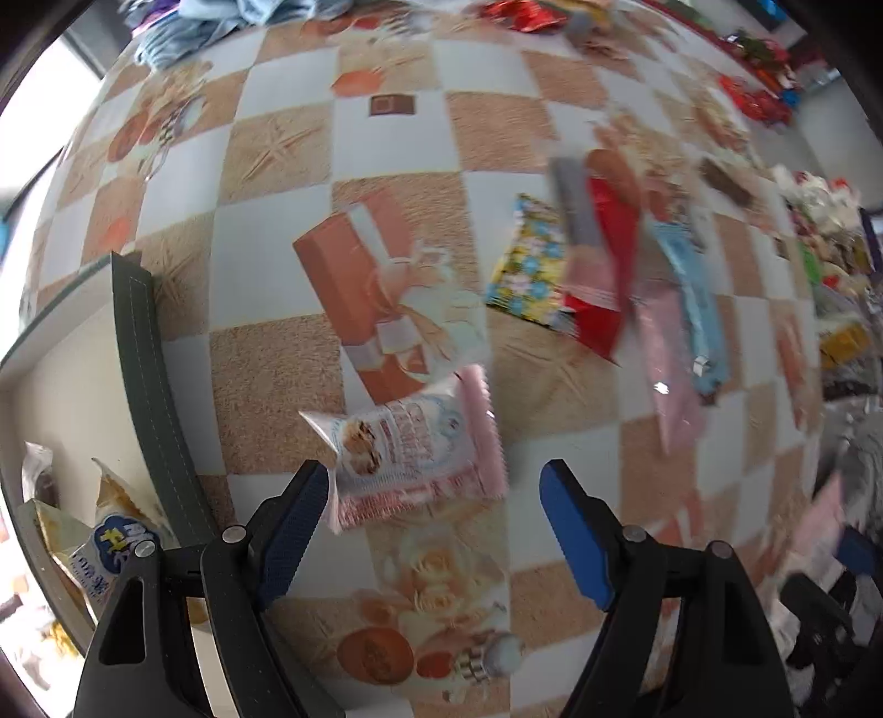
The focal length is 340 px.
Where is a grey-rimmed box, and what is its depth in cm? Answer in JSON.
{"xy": [147, 376], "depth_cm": 10.9}
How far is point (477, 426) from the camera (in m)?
0.131
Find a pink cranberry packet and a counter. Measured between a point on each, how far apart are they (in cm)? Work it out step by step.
Pink cranberry packet: pixel (417, 453), depth ≈ 12.1 cm
Counter: pixel (276, 376), depth ≈ 13.3 cm
Offset across the image ≈ 6.7 cm
Depth offset = 13.3 - 12.1 = 1.2 cm
Distance = √(offset across the image² + depth offset²) = √(6.7² + 1.2²) = 6.8 cm
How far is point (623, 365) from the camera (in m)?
0.149
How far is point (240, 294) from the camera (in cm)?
13.2
